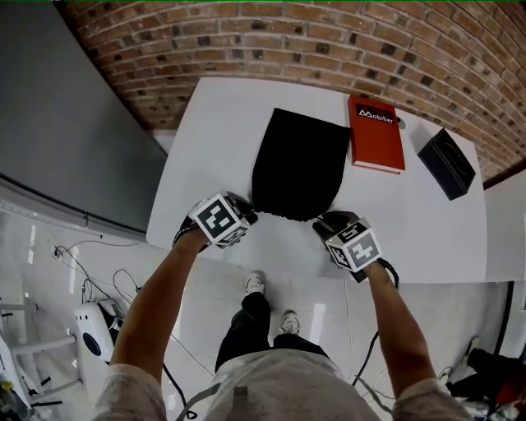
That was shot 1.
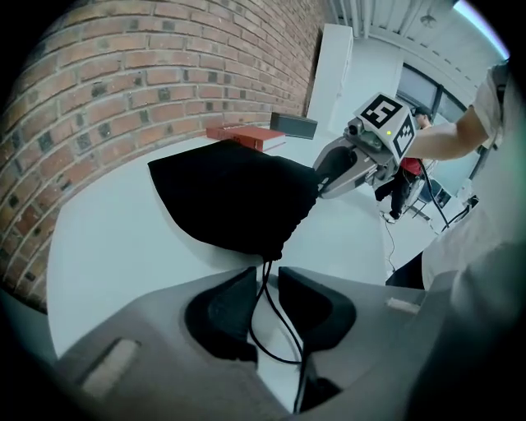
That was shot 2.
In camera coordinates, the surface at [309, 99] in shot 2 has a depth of 1.014 meters.
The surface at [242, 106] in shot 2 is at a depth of 0.509 meters.
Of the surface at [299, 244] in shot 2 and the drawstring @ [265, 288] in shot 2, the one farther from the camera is the surface at [299, 244] in shot 2.
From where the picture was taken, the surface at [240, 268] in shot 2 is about 0.117 meters away.
